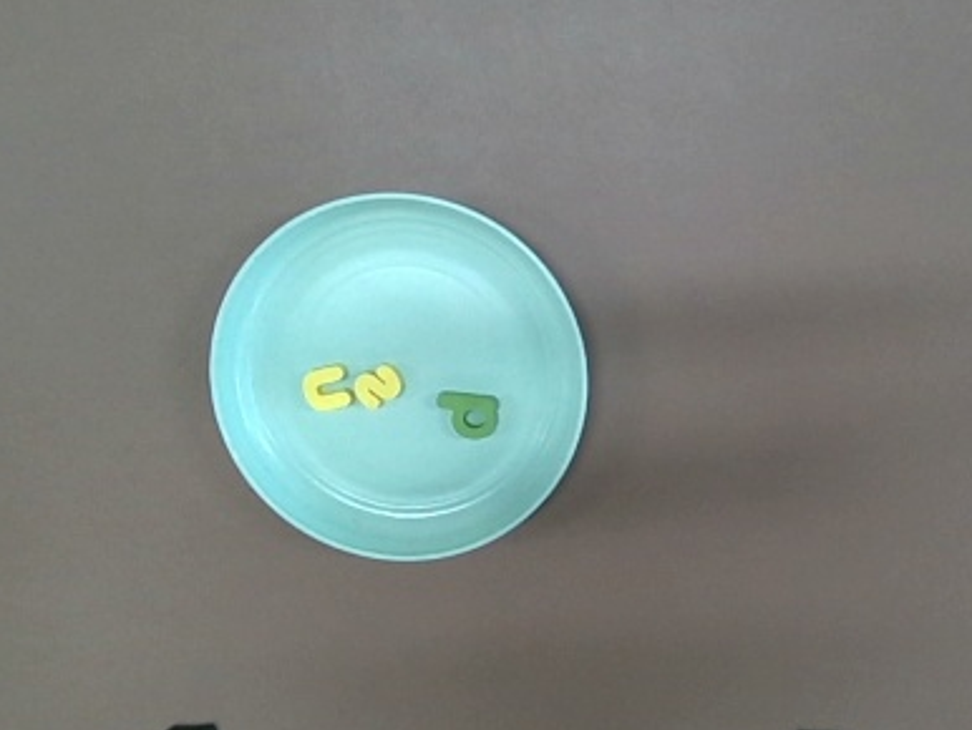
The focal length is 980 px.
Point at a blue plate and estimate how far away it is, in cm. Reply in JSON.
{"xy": [401, 361], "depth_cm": 53.2}
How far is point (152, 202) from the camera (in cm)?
51.8
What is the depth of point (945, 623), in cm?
56.8
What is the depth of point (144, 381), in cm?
54.1
